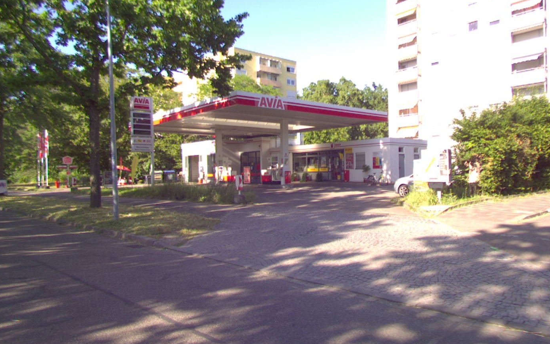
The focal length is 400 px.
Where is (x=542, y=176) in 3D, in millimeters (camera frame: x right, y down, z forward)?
(12736, 224, 17903)

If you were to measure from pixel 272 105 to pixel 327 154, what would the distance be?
38.3 ft

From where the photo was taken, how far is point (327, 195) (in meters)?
20.2

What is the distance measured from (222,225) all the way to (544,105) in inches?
632

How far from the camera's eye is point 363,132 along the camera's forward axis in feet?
192

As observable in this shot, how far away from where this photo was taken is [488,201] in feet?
41.6

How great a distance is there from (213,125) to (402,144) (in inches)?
576

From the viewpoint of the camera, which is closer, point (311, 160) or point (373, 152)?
point (373, 152)

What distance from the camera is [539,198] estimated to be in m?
14.1

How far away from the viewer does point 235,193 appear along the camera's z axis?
62.6ft

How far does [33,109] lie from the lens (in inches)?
995

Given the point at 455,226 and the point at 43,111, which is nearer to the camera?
the point at 455,226

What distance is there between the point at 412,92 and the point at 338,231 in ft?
142

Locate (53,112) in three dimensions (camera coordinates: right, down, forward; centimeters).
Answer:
(-1477, -390, 2786)

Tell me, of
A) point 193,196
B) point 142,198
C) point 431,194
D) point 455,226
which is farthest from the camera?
point 142,198

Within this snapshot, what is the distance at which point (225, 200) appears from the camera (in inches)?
710

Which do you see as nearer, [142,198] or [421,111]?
[142,198]

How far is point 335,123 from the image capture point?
30.5 metres

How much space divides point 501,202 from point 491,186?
1.05 m

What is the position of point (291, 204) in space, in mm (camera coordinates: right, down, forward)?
(711, 1319, 16615)

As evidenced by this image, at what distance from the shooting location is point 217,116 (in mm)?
26586

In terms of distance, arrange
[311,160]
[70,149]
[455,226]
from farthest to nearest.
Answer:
[70,149] > [311,160] > [455,226]

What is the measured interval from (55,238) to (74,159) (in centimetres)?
4085
